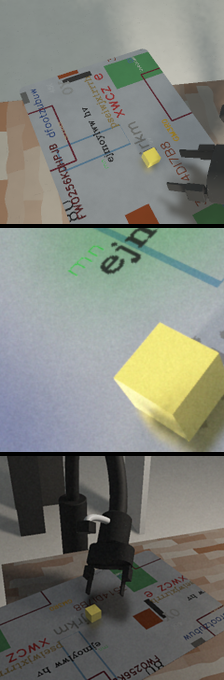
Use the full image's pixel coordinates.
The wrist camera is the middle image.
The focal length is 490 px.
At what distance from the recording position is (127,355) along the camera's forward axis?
0.607ft

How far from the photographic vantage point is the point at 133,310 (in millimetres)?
196

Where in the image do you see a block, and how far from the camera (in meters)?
(174, 380), 0.147 meters

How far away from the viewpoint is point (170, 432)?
16.2 centimetres

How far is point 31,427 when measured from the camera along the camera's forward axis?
0.183 meters

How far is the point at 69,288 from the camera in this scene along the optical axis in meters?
0.215
